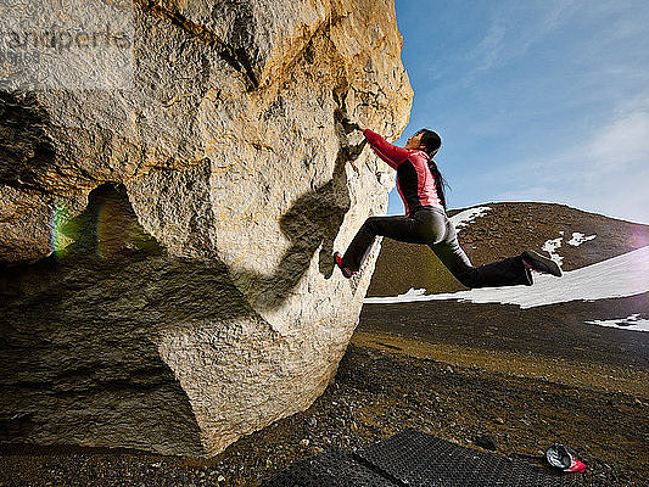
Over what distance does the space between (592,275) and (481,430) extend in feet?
78.3

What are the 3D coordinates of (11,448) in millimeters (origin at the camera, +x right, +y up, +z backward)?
(-2742, -1796, -3151)

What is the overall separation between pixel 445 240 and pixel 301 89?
206 cm

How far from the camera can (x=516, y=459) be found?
370 centimetres

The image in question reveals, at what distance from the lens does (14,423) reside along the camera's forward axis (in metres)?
3.11

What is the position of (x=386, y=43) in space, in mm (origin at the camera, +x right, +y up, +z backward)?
(729, 2368, -4368)

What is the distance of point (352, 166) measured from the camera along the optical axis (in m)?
4.13

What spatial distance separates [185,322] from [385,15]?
405 centimetres

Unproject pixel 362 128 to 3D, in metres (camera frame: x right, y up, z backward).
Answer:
(0.42, 1.29, -4.14)

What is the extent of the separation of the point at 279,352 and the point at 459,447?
6.79 feet

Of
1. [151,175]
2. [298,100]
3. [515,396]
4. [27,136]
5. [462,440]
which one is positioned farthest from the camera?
[515,396]

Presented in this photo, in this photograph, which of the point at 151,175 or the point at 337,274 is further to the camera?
the point at 337,274

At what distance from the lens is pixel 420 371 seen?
6027 millimetres

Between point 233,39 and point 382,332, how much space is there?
9747 millimetres

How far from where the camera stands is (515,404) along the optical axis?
5.10m

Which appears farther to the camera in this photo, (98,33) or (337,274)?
(337,274)

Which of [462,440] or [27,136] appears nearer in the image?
[27,136]

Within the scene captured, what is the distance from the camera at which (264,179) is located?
3076mm

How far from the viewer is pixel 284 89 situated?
3.17 m

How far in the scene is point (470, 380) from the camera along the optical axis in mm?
5906

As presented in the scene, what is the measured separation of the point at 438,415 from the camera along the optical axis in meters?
4.51

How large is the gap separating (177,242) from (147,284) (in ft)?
1.45

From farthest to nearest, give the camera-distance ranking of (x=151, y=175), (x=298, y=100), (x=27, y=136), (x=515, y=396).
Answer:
(x=515, y=396) > (x=298, y=100) > (x=151, y=175) > (x=27, y=136)
